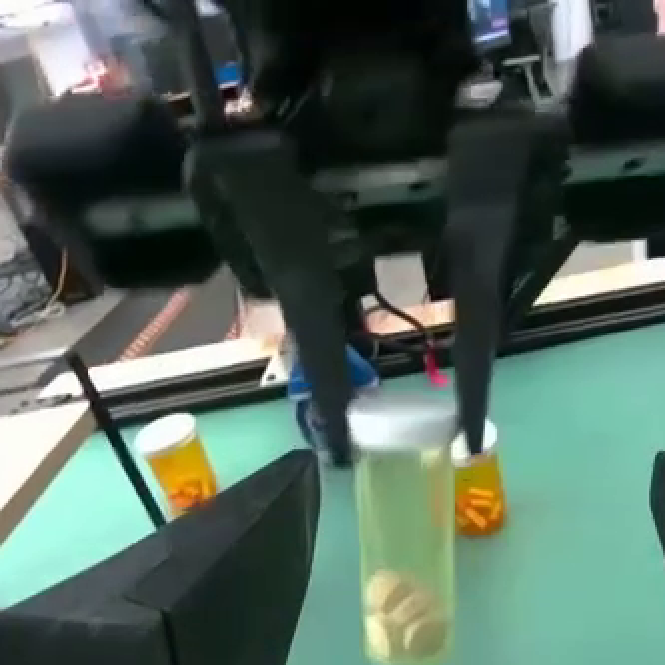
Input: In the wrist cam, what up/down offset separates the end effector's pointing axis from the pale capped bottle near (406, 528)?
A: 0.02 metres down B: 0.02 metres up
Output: A
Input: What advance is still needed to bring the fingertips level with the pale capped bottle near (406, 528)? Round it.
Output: 0.02 metres.
